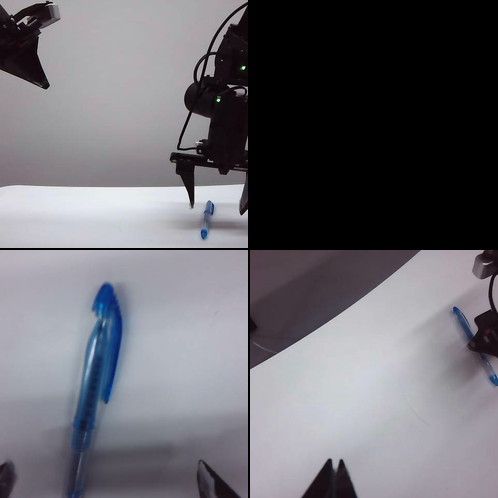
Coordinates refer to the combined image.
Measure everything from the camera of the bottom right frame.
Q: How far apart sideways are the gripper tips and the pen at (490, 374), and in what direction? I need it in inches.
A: 8.8 right
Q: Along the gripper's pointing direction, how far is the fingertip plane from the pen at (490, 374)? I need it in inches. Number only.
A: 10.7
